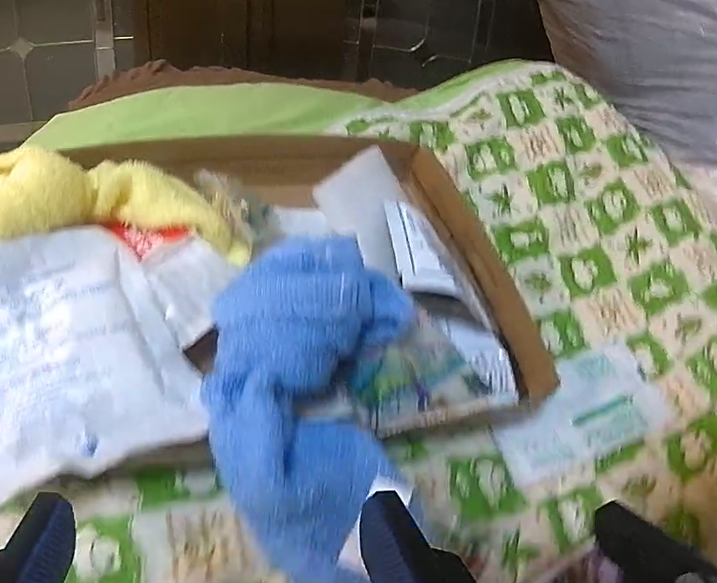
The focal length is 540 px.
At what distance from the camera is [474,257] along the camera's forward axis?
32.7 cm

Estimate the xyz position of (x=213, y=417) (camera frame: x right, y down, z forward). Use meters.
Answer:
(-0.052, 0.046, 0.186)

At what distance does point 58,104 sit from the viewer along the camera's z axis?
106.3 centimetres

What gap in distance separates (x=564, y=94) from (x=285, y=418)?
379mm

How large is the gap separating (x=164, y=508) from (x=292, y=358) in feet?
0.249

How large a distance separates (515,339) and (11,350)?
24.5 cm

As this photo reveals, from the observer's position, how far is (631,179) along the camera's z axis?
370 mm

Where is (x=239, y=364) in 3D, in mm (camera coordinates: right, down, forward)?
(-44, 27, 194)

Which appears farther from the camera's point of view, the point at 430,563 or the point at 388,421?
the point at 388,421

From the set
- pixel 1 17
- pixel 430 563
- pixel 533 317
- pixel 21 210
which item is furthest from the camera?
pixel 1 17

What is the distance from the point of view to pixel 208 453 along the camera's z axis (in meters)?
0.199

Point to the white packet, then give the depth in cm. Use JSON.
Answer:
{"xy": [59, 355], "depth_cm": 18.4}

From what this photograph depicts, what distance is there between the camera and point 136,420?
0.579ft

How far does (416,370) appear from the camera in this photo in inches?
9.13

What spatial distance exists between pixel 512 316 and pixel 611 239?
0.406 ft

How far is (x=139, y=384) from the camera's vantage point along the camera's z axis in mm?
186

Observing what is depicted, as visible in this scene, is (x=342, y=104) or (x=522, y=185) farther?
(x=342, y=104)

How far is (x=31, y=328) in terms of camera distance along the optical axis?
0.187m
